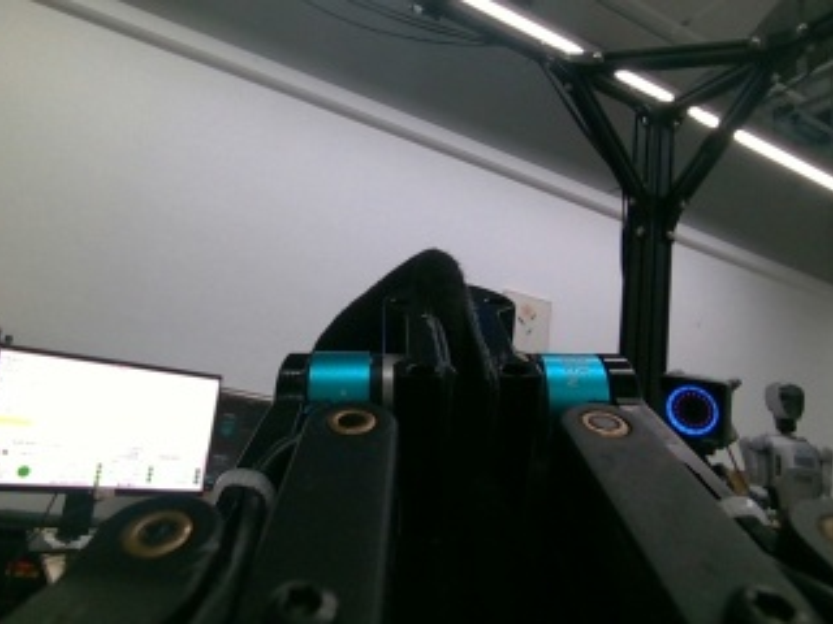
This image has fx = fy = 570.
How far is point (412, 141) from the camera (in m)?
3.759
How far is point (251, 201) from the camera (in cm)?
325.7
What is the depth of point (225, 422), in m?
1.822
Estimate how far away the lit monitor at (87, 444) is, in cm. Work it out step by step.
Actual size ≈ 47.8 cm
Endpoints: (76, 527), (100, 360)
Size in the image = √((100 − 76)² + (527 − 360)²) = 169 px
Depth = focal length × actual size ÷ size in the image = 570 × 47.8 ÷ 169 = 161.2 cm
